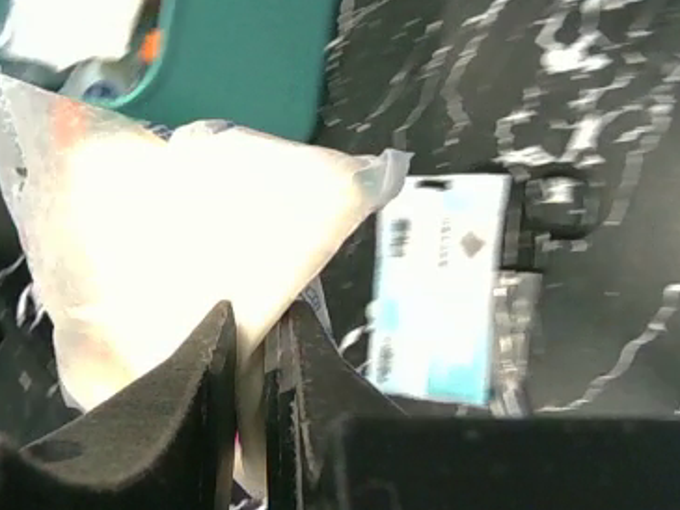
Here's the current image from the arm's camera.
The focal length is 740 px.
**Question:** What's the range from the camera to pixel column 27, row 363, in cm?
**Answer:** 47.1 cm.

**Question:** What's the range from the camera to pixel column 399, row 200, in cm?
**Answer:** 34.5 cm.

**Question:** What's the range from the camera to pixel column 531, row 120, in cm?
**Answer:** 32.5 cm.

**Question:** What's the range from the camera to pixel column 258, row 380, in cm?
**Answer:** 12.5 cm.

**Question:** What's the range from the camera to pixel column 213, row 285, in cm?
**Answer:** 13.4 cm.

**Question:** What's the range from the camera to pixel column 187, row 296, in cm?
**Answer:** 14.0 cm.

